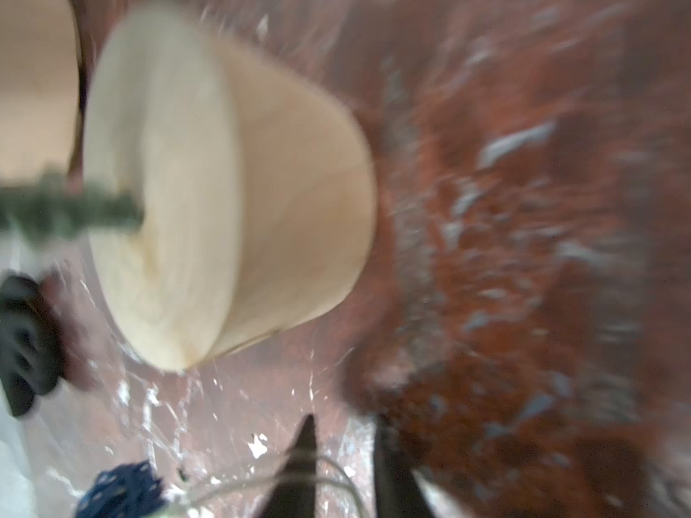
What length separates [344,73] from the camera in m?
0.092

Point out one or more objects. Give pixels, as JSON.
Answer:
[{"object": "pale wire", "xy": [229, 487]}]

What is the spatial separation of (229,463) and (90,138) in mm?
147

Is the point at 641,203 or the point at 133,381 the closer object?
the point at 641,203

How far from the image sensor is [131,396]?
21.5 cm

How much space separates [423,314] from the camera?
0.279ft

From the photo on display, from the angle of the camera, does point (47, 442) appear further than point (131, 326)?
Yes

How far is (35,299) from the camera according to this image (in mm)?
345

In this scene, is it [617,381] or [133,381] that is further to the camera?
[133,381]

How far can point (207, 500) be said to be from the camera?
165 millimetres

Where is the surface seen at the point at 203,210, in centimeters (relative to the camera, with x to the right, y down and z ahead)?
(-2.9, -0.9, 5.8)

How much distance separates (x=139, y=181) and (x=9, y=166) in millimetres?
236

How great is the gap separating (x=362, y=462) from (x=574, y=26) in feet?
0.414

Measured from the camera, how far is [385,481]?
6.9cm

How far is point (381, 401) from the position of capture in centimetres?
9.5

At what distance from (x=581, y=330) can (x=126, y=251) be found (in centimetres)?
11.4

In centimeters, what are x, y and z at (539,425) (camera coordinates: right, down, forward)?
(4.7, 3.8, 7.1)

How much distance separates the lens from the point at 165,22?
0.192 feet
